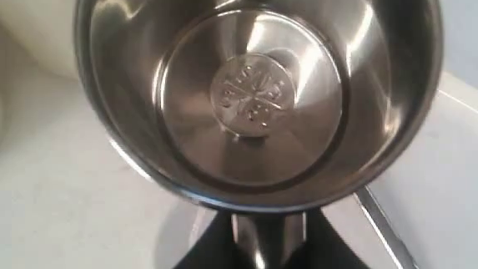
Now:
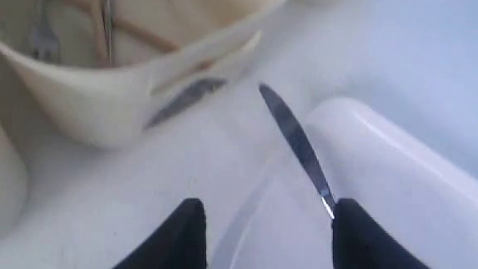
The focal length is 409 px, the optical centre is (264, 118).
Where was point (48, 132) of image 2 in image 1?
[45, 72]
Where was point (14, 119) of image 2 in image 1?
[16, 61]
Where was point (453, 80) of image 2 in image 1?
out of view
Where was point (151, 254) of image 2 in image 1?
on the gripper
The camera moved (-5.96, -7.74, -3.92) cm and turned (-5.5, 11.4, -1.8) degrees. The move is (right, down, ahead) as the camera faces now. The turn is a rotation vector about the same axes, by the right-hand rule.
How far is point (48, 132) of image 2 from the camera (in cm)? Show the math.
Match in image 1: (45, 72)
Lens distortion: small
Corrected for the turn = (45, 72) rotated by (5.5, -11.4, 1.8) degrees = (-77, 12)
Parallax in x = -77 − 48 = -125 px
Pixels from centre = -77 − 264 = -341 px
Depth = (focal length × move right − pixels from centre × move ahead) / parallax = (409 × (-5.96) − (-341) × (-3.92)) / (-125) = (-2437.64 − 1336.72) / (-125) = -3774.36 / (-125) = 30.2 cm
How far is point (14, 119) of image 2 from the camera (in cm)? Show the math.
Match in image 1: (16, 61)
Lens distortion: small
Corrected for the turn = (16, 61) rotated by (5.5, -11.4, 1.8) degrees = (-117, -3)
Parallax in x = -117 − 14 = -131 px
Pixels from centre = -117 − 264 = -381 px
Depth = (focal length × move right − pixels from centre × move ahead) / parallax = (409 × (-5.96) − (-381) × (-3.92)) / (-131) = (-2437.64 − 1493.52) / (-131) = -3931.16 / (-131) = 30.0 cm
